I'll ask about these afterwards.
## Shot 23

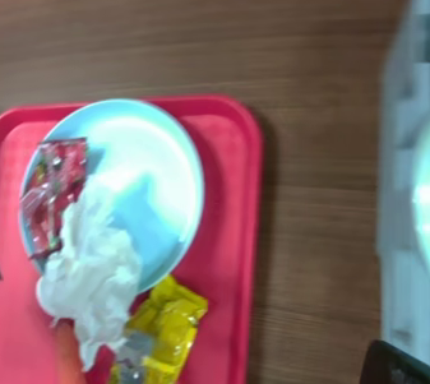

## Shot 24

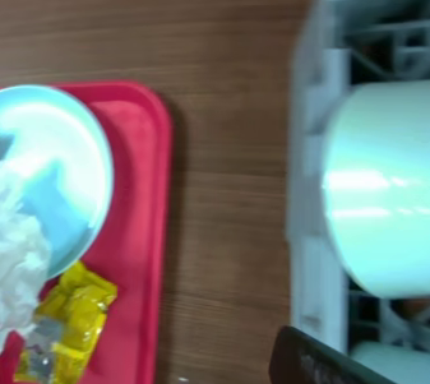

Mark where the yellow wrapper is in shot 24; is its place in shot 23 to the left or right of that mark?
right
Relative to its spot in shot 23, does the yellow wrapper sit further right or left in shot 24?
left
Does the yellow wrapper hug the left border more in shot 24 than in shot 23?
yes
